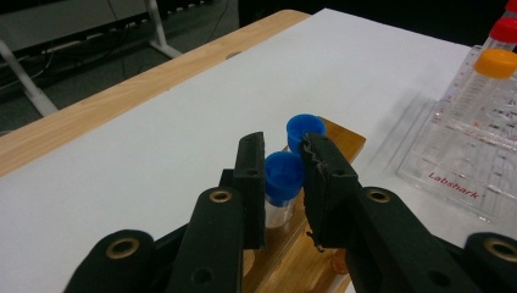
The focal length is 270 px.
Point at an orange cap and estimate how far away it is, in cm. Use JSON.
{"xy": [496, 64], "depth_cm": 16.1}
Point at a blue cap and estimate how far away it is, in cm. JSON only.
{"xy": [284, 166], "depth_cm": 8.6}
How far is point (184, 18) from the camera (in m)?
2.10
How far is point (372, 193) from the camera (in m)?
0.07
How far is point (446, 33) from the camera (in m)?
0.81
